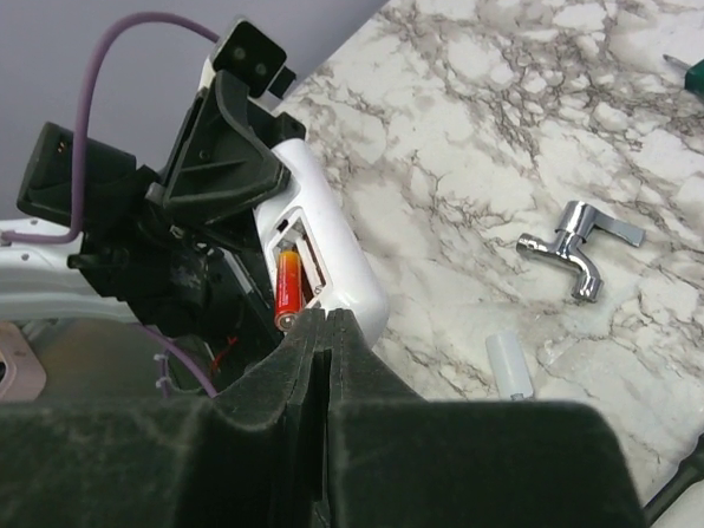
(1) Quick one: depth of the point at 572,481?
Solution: 1.2 inches
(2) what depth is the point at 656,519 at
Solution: 12.3 inches
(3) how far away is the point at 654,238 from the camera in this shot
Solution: 15.4 inches
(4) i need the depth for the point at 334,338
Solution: 4.4 inches
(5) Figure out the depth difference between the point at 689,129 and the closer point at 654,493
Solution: 3.5 inches
